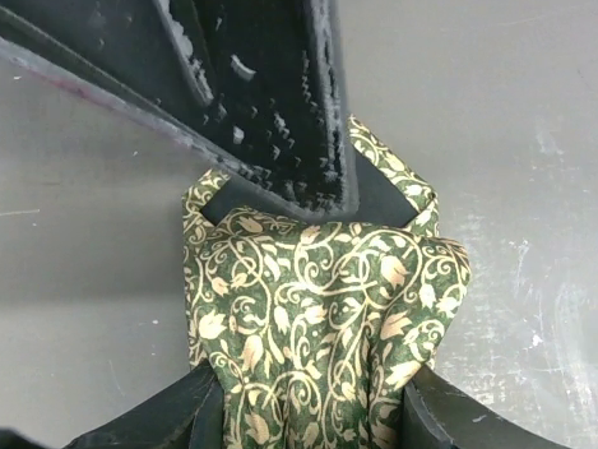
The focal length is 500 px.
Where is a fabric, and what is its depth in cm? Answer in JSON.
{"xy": [314, 320], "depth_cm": 10.6}
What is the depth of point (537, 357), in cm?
15.5
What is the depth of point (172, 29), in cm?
7.6
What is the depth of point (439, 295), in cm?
10.6
